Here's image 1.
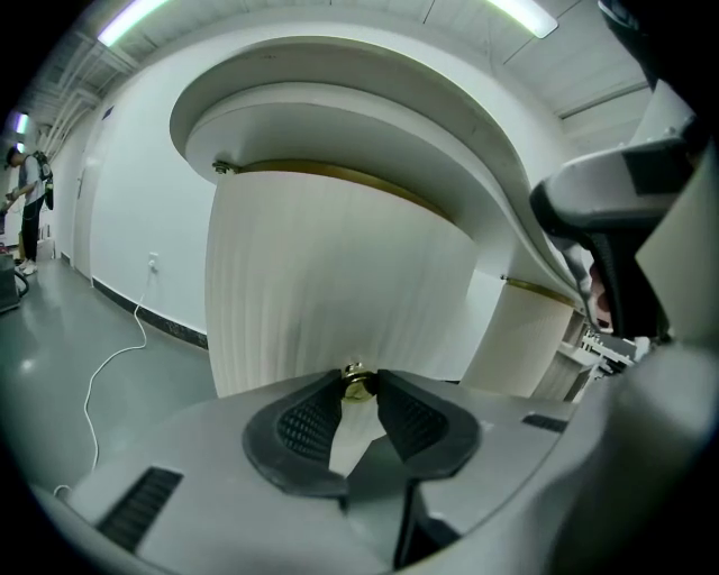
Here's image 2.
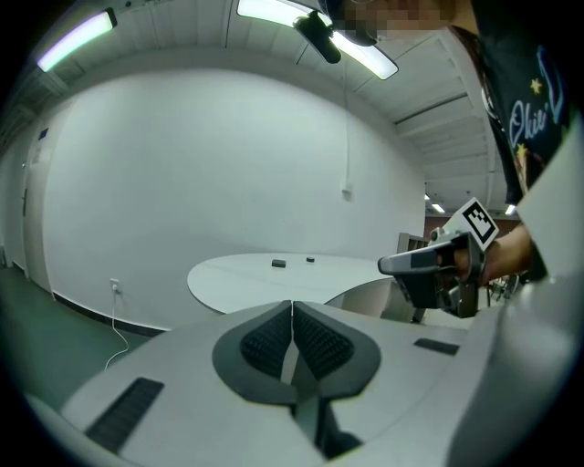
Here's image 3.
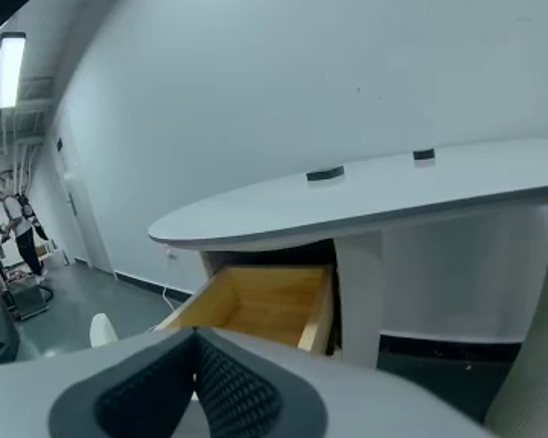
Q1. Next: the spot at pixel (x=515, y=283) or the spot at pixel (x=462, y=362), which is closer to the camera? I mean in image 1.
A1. spot at pixel (x=515, y=283)

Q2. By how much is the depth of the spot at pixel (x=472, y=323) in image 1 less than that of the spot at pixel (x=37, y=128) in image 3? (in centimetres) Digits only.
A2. 138.0

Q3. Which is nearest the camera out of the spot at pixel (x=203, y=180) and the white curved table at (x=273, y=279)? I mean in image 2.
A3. white curved table at (x=273, y=279)

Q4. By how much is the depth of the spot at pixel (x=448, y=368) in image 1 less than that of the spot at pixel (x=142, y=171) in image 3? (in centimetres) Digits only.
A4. 48.4

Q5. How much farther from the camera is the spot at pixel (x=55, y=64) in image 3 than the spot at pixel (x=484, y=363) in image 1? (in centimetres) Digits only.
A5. 96.6

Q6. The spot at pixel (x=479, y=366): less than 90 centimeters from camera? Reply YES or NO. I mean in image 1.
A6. YES

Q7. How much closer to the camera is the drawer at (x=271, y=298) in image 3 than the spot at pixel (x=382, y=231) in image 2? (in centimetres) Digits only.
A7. 97.1

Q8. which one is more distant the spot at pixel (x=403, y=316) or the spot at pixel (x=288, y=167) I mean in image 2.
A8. spot at pixel (x=403, y=316)

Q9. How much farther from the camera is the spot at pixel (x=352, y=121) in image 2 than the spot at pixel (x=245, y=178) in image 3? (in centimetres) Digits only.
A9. 16.9

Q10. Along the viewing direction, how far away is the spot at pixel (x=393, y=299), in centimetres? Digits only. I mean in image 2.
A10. 151.7

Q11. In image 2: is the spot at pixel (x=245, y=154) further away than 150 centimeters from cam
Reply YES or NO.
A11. NO

